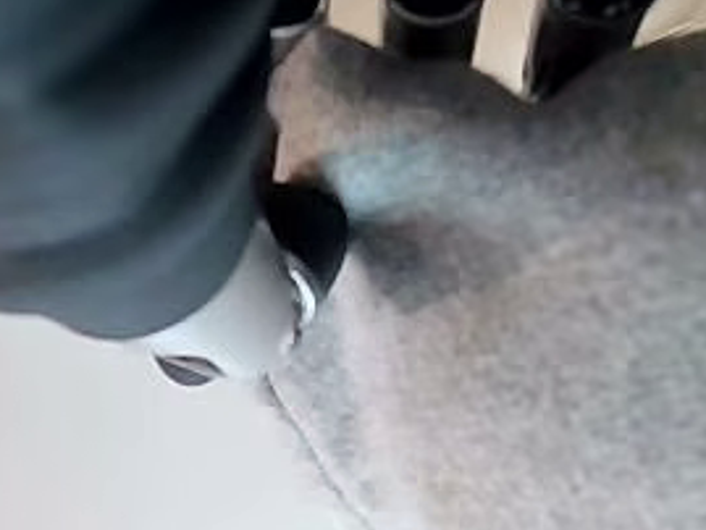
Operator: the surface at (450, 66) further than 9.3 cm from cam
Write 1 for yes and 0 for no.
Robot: 1
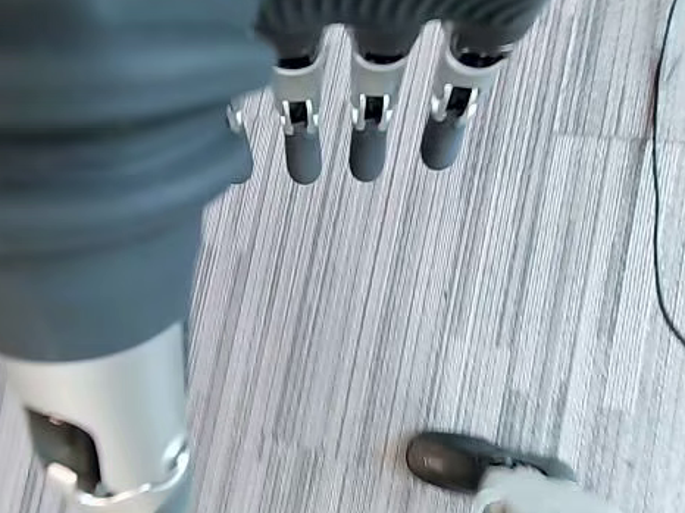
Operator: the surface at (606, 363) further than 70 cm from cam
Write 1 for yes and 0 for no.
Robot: 0
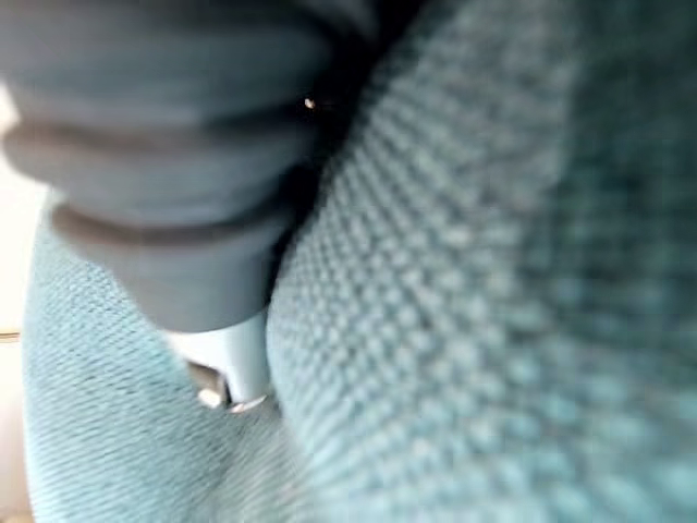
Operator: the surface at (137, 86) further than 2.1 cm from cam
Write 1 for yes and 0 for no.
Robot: 1
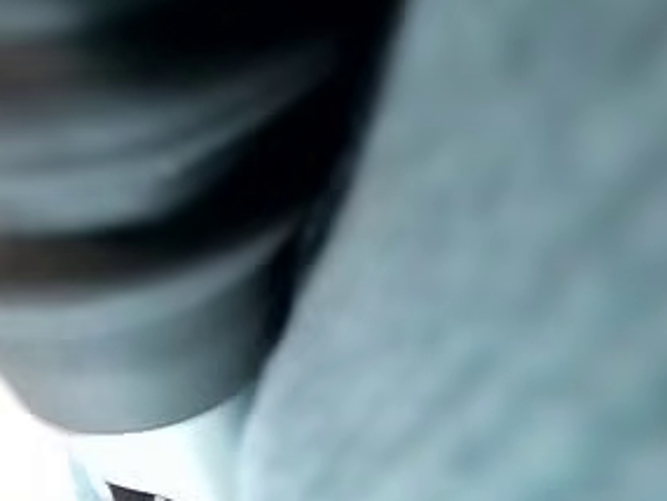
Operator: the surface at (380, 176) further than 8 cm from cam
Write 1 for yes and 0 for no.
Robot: 0
